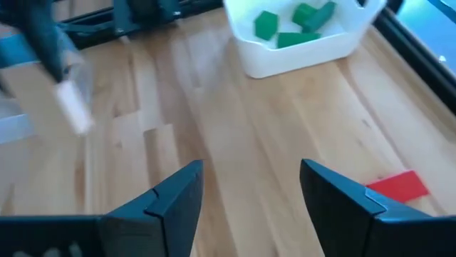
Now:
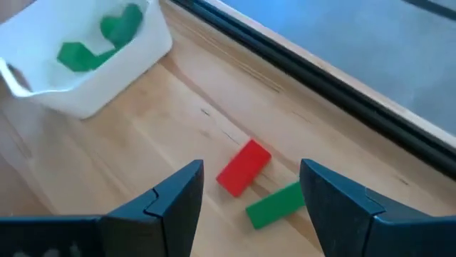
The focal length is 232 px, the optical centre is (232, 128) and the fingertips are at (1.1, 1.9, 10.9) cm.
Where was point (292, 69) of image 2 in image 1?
out of view
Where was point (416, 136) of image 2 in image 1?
out of view
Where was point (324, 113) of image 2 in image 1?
out of view
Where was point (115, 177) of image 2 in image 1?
[264, 139]
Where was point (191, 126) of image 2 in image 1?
[348, 129]
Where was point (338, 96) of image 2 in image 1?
out of view
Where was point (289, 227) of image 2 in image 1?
out of view
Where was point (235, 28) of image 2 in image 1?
[434, 68]
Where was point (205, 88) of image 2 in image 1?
[373, 103]
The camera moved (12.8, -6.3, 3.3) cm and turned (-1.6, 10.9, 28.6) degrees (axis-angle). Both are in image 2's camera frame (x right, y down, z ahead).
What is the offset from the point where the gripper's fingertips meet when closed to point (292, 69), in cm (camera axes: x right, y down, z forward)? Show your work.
Match in image 1: out of view, so can't triangulate
Estimated depth ≈ 29.3 cm
Right of the camera = (x - centre x) * depth / focal length = (292 - 232) * 29.3 / 232 = 7.6 cm
Down from the camera = (y - centre y) * depth / focal length = (69 - 128) * 29.3 / 232 = -7.5 cm
Offset = (right, down, depth) - fingertips = (7.6, -7.5, 29.3) - (1.1, 1.9, 10.9) = (6.5, -9.4, 18.4) cm
If I closed now, would that point be between the fingertips? no
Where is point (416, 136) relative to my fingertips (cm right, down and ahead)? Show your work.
Match in image 1: out of view, so can't triangulate
Estimated depth ≈ 23.9 cm
Right of the camera ≈ 19.2 cm
Down from the camera ≈ 0.8 cm
Offset = (right, down, depth) - fingertips = (19.2, 0.8, 23.9) - (1.1, 1.9, 10.9) = (18.1, -1.1, 13.0) cm
If I closed now, would that point be between the fingertips? no
